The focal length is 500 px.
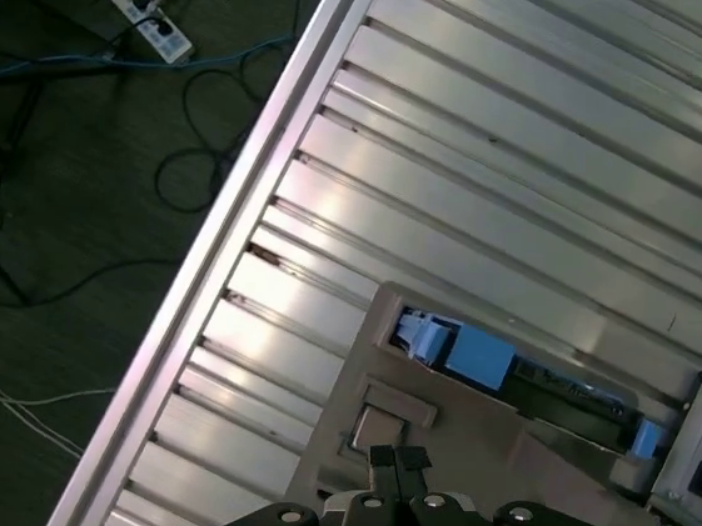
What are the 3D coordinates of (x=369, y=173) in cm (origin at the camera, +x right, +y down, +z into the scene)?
(1.5, -6.9, 38.6)

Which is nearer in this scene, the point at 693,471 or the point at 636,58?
the point at 693,471

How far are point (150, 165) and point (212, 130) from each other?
17.3 cm

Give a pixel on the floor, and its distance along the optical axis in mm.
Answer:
(91, 160), 1231 mm

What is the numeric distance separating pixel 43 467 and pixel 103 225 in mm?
604

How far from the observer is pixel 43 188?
1224 millimetres

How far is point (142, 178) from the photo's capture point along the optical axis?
123.3cm

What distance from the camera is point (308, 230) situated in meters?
0.38

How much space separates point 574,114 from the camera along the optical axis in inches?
15.37

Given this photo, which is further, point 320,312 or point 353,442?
point 320,312

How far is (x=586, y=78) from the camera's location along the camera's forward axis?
1.288ft

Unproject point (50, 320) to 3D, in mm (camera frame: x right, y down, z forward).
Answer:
(-730, 140, 1210)

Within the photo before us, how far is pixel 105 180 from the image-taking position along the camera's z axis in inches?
48.41

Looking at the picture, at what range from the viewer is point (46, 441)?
46.96 inches

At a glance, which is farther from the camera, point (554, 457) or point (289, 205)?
point (289, 205)

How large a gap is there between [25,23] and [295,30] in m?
0.65

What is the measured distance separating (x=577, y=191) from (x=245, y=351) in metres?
0.29

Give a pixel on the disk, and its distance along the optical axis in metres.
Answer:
[459,349], 0.217 metres

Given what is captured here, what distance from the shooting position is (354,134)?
38.8 cm
